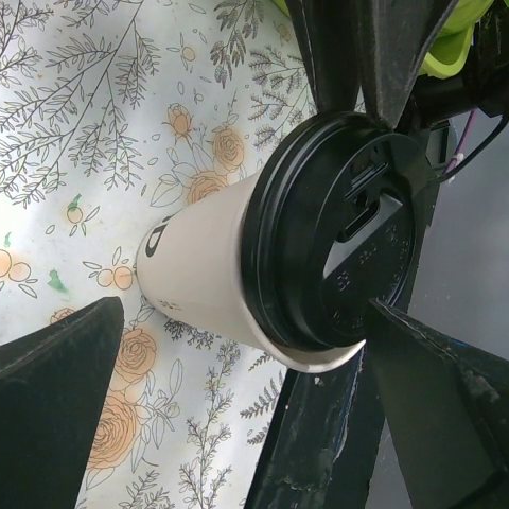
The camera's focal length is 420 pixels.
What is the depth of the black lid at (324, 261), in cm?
14.2
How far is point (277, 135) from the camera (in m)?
0.31
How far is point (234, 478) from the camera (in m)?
0.27
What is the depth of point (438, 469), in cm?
9.4
